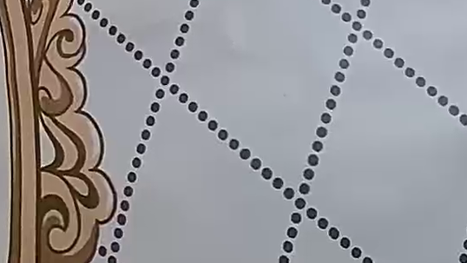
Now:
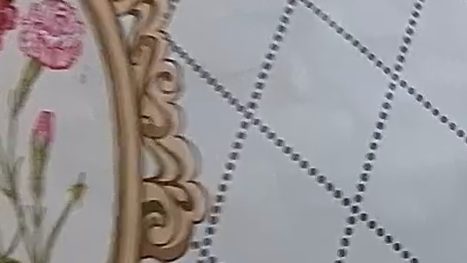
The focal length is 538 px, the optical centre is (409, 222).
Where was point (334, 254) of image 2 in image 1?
[274, 262]
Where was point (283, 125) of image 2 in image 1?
[207, 92]
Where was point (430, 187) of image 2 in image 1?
[400, 172]
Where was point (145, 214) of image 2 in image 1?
[43, 213]
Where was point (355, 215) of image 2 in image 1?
[300, 211]
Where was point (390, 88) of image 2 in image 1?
[349, 40]
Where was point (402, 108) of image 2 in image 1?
[365, 66]
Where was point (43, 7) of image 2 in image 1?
out of view
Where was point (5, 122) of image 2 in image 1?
out of view
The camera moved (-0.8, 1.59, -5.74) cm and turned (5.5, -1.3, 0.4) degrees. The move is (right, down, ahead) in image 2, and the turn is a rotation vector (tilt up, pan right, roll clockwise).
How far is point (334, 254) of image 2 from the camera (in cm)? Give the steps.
Match in image 1: (274, 262)
Lens distortion: small
Corrected for the turn = (274, 262) rotated by (-5.5, 1.3, -0.4) degrees = (286, 315)
Shift in y = 315 − 254 = 61 px
Pixels from centre = 315 − 222 = 93 px
Depth = (focal length × move down − pixels from centre × move ahead) ÷ shift = (538 × 1.59 − 93 × (-5.74)) ÷ 61 = (855.42 − (-533.82)) ÷ 61 = 1389.24 ÷ 61 = 22.8 cm
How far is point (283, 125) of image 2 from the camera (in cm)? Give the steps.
Match in image 1: (207, 92)
Lens distortion: too large to triangulate
Depth ≈ 22.7 cm
